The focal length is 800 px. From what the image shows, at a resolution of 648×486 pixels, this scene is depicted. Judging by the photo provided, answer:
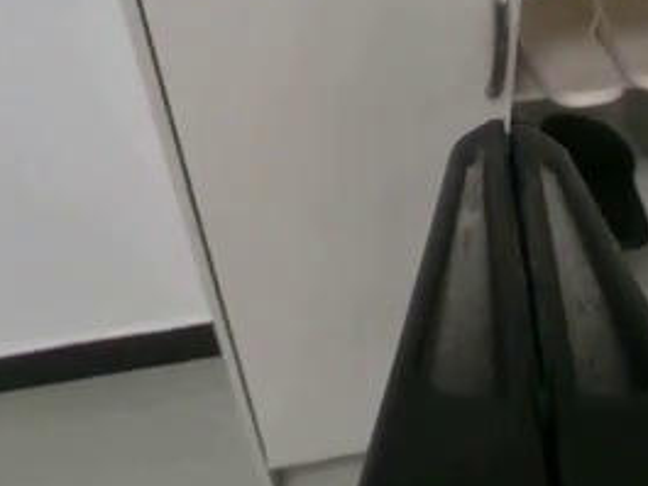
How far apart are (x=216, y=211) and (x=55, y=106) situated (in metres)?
0.39

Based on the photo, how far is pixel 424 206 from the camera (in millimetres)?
739

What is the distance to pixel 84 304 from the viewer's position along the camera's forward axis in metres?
1.24

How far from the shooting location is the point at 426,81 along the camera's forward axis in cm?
63.7

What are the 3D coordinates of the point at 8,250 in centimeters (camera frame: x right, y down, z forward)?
(-41.5, 0.6, 114.7)

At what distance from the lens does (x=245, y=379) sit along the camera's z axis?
875 mm

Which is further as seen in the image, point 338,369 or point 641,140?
point 641,140

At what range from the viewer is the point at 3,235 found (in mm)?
1127

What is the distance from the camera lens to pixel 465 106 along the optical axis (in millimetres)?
660

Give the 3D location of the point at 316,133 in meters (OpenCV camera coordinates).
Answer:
(-0.004, -0.091, 0.660)

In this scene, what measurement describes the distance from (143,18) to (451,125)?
26.3cm

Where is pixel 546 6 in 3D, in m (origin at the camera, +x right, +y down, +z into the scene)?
(0.235, -0.251, 0.805)

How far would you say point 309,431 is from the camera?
0.99 metres

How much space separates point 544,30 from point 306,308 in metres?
0.38

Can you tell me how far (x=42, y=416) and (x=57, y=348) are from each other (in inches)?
4.39

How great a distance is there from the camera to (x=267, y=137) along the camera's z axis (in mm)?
655

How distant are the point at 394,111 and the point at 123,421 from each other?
82.6 centimetres

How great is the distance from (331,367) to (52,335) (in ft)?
1.83

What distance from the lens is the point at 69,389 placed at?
1336mm
